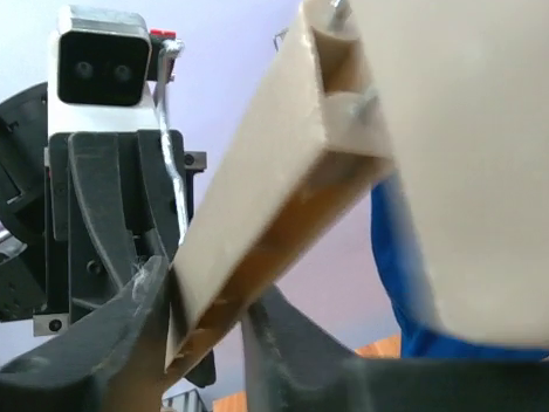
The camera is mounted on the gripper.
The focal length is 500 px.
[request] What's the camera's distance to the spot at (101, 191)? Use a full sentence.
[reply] The camera sees the spot at (101, 191) at a depth of 21.0 centimeters.
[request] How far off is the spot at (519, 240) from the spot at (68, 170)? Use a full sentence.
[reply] The estimated distance from the spot at (519, 240) to the spot at (68, 170) is 21.1 centimeters.
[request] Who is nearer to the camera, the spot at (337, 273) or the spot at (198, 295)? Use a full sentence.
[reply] Of the two, the spot at (337, 273) and the spot at (198, 295), the one nearest the camera is the spot at (198, 295).
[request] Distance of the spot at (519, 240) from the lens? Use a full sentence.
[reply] From the lens, the spot at (519, 240) is about 4.2 centimeters away.
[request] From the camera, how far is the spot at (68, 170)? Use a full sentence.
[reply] The camera is separated from the spot at (68, 170) by 21.9 centimeters.
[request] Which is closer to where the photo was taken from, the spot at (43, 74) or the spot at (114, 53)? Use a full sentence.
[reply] Comparing how far the spot at (43, 74) and the spot at (114, 53) are from the camera, the nearer is the spot at (114, 53).
